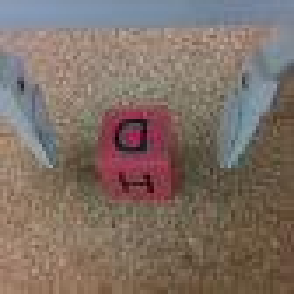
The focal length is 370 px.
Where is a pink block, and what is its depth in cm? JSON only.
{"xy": [134, 155], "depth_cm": 16.7}
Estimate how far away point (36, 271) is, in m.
0.178
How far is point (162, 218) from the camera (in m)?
0.187
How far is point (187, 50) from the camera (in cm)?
25.1
